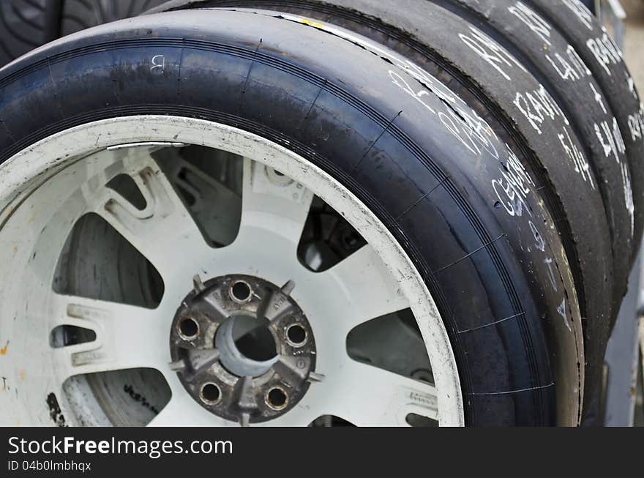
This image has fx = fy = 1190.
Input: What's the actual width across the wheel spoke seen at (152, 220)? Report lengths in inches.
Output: 2.6 inches
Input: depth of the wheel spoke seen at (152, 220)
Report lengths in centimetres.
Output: 116.3 centimetres
